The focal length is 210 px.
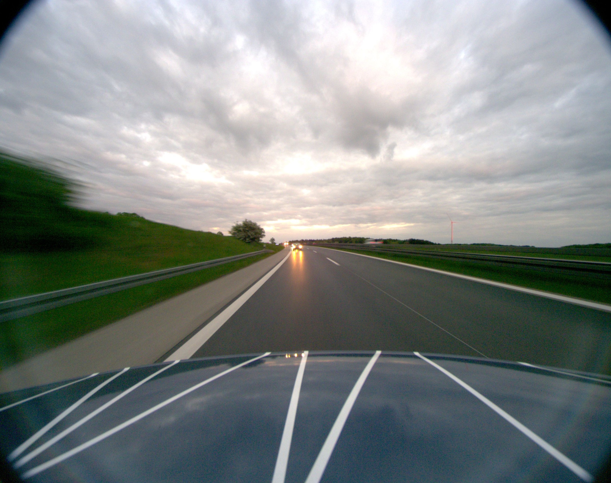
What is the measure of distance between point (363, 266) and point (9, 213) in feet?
49.9

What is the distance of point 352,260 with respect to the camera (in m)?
17.6

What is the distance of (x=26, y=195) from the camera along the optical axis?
330 inches

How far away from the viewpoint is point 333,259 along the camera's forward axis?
19.6 m

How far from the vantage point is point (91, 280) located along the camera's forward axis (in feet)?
24.7

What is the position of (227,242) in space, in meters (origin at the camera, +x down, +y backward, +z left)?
(-0.17, -27.80, 10.25)

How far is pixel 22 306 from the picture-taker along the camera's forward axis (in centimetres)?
397

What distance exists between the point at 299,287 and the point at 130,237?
40.2 feet

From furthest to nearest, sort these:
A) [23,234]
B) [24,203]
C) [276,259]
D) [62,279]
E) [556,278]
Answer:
[276,259], [24,203], [23,234], [62,279], [556,278]

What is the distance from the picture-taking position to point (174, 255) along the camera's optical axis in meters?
14.2

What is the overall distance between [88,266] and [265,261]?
38.6ft

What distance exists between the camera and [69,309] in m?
3.94

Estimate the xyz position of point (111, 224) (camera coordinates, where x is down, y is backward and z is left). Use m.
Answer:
(-1.18, -12.79, 11.62)

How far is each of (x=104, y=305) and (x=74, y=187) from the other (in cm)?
1123

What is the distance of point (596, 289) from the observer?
18.7 feet

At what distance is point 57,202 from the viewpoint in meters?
9.79

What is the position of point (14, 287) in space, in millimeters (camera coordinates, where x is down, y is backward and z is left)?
(1183, -5866, 7976)

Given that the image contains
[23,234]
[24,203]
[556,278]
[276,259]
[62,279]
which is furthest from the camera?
[276,259]

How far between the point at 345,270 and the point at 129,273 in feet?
33.0

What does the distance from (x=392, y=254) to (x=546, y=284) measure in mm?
11247

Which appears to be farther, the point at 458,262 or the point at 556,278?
the point at 458,262

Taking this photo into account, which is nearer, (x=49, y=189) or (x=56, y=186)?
(x=49, y=189)

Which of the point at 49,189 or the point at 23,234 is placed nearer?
the point at 23,234
